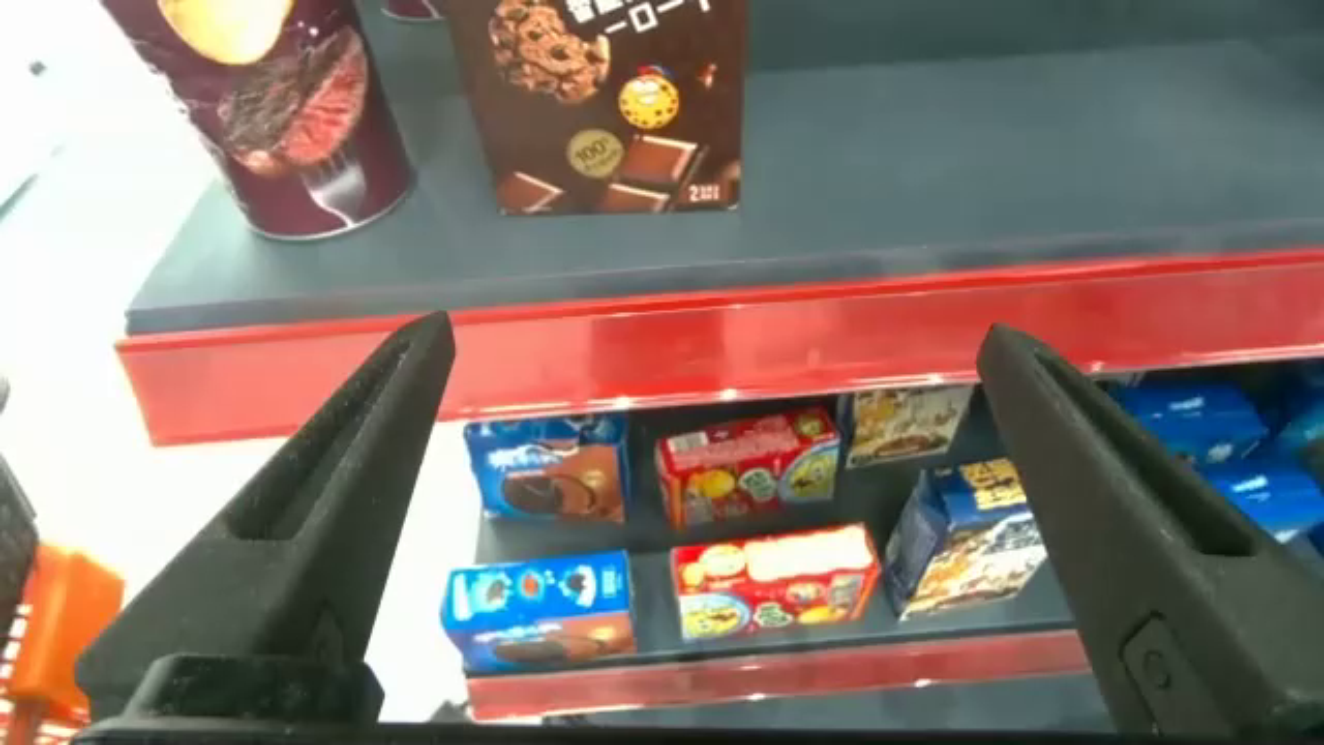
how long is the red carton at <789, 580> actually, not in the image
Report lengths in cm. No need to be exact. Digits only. 16
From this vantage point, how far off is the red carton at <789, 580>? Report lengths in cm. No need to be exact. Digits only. 53
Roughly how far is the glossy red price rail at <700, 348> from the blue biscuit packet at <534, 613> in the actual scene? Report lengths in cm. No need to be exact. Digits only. 35
